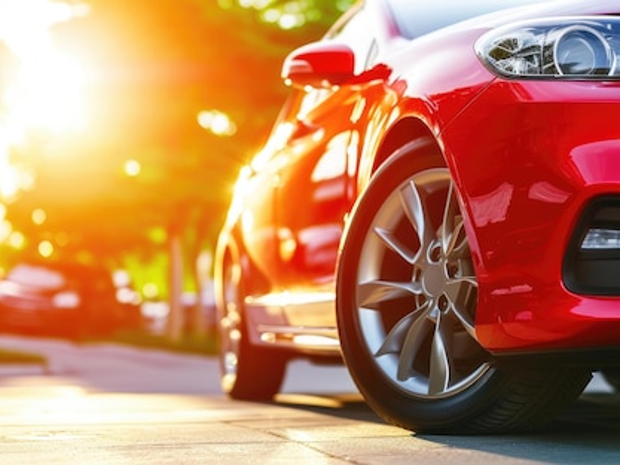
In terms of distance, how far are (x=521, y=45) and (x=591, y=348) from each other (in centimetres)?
83

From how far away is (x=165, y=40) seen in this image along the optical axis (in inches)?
804

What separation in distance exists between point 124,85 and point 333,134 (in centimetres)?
1598

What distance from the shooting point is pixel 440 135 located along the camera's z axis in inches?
161

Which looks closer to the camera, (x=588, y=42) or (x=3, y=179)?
(x=588, y=42)

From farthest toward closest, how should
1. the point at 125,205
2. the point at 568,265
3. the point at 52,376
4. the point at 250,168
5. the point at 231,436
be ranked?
the point at 125,205
the point at 52,376
the point at 250,168
the point at 231,436
the point at 568,265

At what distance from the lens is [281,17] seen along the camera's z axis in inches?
867

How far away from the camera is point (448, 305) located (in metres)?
4.18

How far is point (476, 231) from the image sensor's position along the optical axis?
3890 millimetres

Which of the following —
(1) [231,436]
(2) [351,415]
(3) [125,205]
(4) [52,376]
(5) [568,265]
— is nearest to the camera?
(5) [568,265]

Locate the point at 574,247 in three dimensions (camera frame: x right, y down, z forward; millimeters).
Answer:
(648, 36, 3624)

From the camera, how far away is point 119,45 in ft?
68.4

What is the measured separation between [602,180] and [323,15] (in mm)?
17977

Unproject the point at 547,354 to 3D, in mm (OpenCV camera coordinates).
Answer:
(592, 303, 3685)

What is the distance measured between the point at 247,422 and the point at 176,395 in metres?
2.81

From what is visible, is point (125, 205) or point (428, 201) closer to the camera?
point (428, 201)

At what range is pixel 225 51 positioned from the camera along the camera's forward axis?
67.3ft

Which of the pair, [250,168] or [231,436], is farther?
[250,168]

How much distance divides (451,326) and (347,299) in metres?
0.48

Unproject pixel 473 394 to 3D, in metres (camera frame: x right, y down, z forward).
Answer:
(0.45, 0.44, 4.06)

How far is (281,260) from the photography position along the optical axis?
6059 millimetres

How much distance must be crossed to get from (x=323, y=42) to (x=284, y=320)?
3.69ft

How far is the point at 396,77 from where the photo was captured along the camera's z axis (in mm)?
4687
